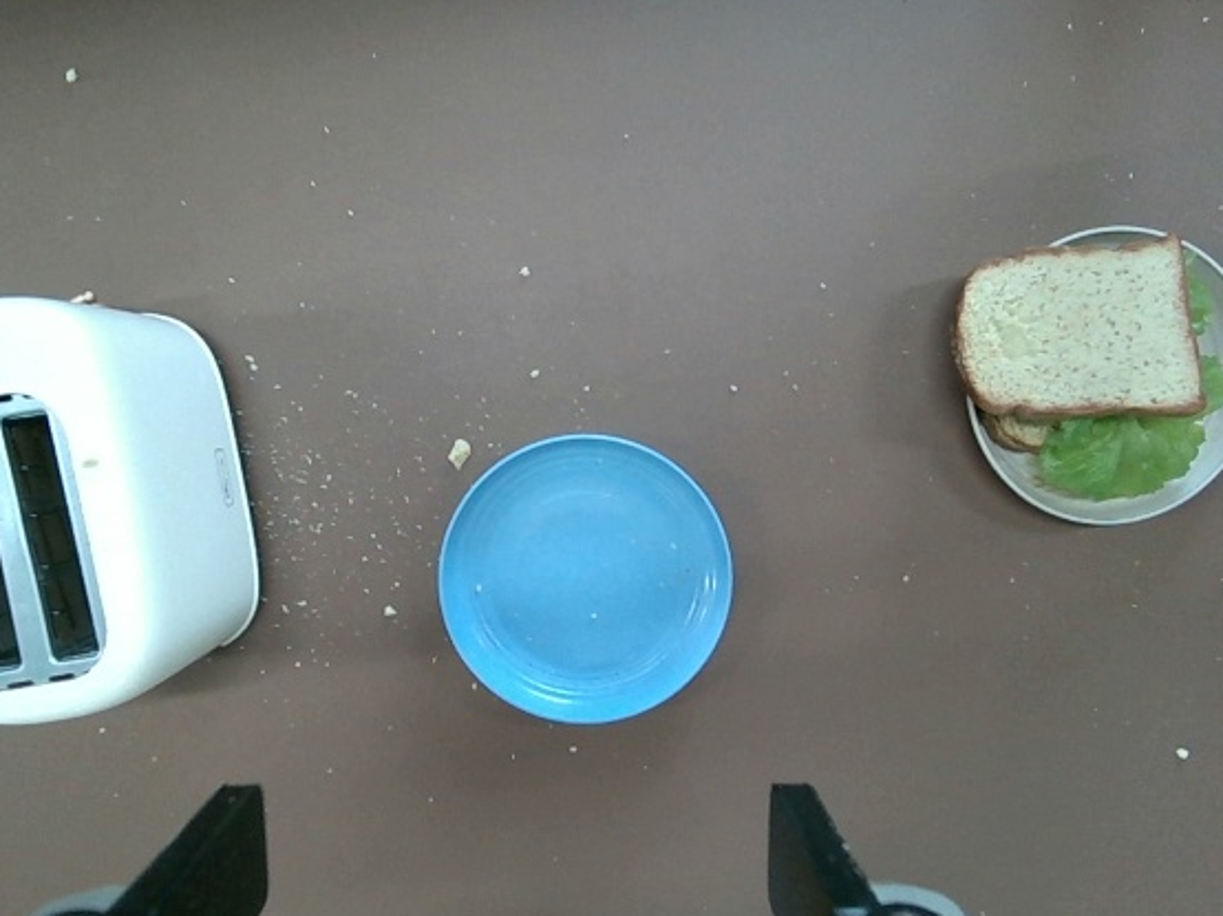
**Question:** Turning the camera which way, left or right, would succeed in moving the toaster toward the centre of the frame?
**Answer:** Left

**Question:** If the photo were flipped horizontally, which side would the toaster be on, left or right?
**Answer:** Right

